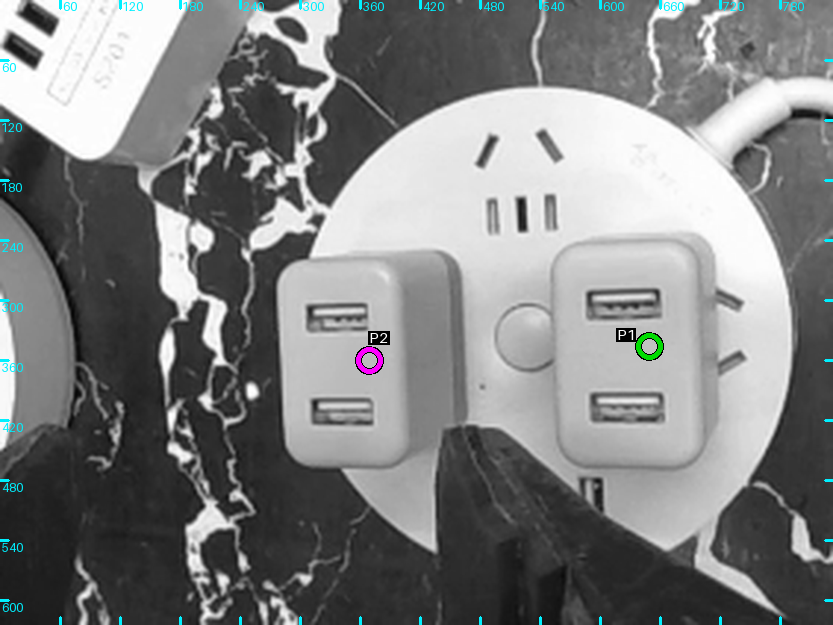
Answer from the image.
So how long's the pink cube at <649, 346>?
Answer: about 3.9 cm
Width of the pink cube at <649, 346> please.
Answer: about 2.7 cm
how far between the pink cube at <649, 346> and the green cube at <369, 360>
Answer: about 5.1 cm
